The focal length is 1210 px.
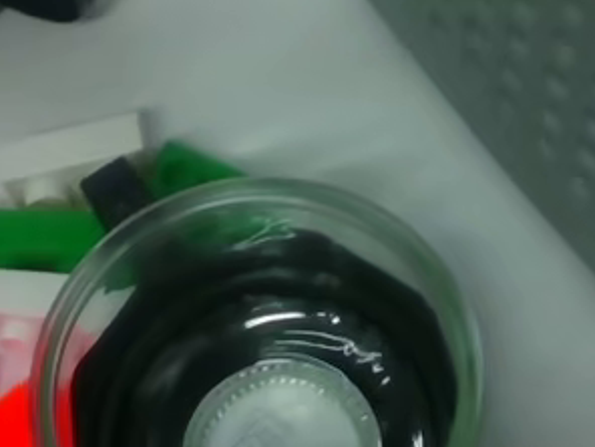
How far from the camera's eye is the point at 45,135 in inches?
10.43

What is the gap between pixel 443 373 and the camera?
216mm

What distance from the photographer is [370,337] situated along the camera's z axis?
0.233 meters

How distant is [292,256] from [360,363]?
2.5 cm

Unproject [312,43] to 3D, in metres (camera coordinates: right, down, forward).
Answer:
(0.003, -0.041, 0.282)

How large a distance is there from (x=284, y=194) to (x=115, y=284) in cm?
3.6

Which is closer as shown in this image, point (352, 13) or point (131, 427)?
point (131, 427)

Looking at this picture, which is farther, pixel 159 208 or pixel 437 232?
pixel 437 232

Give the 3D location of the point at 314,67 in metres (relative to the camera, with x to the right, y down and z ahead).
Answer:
(0.004, -0.035, 0.279)

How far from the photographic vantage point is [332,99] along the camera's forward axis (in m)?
0.275

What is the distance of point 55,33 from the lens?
290mm

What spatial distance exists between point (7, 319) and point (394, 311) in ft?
0.284

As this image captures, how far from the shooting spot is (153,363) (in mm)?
235

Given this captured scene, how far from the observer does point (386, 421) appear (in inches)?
9.17

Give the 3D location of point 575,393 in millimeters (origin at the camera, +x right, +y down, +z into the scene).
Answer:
(55, 34, 240)

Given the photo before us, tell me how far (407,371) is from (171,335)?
4.6 centimetres

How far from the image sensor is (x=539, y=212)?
25.7cm

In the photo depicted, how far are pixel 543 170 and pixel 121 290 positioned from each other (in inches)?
3.22

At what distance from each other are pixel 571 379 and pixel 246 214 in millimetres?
74

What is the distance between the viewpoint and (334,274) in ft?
0.757

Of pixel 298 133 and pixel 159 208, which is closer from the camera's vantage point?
pixel 159 208
